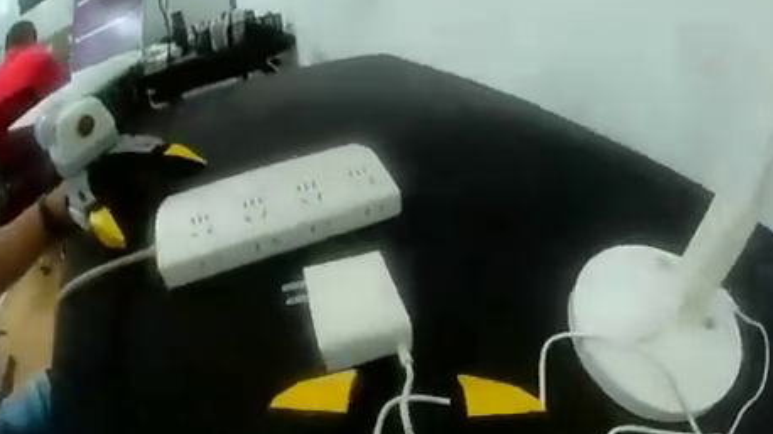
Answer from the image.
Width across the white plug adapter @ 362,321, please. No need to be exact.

5 centimeters or so.

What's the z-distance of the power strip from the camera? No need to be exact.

Around 25 centimeters.

